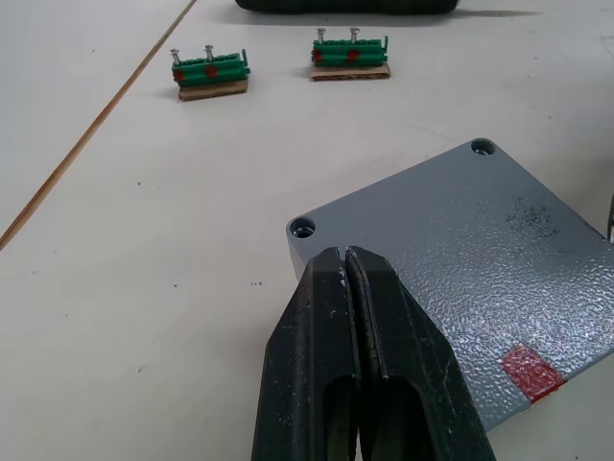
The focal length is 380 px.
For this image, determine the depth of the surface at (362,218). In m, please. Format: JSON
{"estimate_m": 0.120}
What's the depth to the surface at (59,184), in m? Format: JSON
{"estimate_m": 0.199}
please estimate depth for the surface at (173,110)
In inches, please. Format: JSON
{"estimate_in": 9.1}
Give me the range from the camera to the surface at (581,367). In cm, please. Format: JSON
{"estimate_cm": 9.1}
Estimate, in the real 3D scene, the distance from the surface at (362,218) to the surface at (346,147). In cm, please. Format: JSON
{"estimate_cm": 9.3}
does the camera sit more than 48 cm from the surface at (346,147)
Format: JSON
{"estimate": false}
